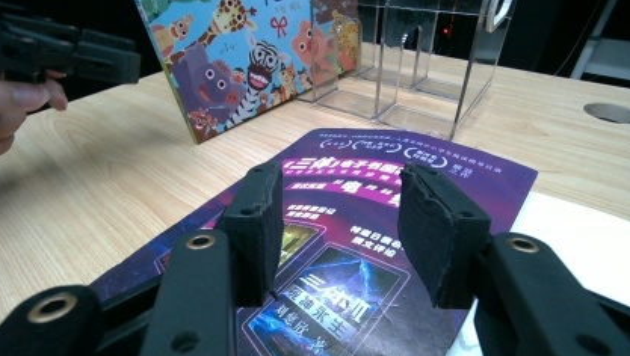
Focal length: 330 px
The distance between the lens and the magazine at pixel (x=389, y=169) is 21 cm.
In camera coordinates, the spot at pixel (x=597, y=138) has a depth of 31 cm.
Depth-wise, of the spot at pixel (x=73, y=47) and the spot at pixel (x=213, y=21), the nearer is the spot at pixel (x=73, y=47).
